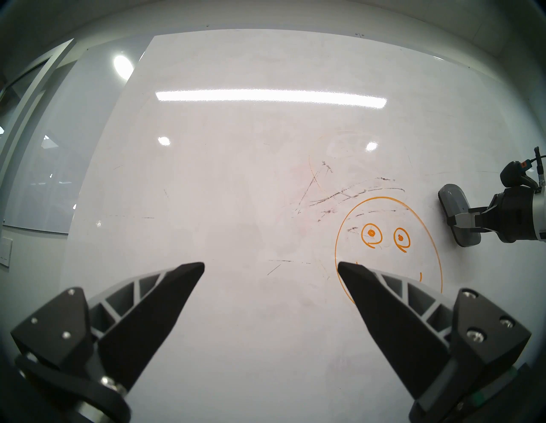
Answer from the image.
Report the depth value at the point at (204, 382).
Looks like 273 millimeters.
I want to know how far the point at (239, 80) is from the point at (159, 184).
It comes to 312 millimeters.
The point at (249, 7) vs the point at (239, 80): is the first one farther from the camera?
yes
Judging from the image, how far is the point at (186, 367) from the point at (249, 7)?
1045 millimeters or so.
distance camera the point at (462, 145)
It's roughly 439 millimeters from the lens.
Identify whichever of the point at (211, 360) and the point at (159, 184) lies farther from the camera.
The point at (159, 184) is farther.
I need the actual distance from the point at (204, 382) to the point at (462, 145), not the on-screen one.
roughly 735 millimeters
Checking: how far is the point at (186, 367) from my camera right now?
About 279 millimeters from the camera.
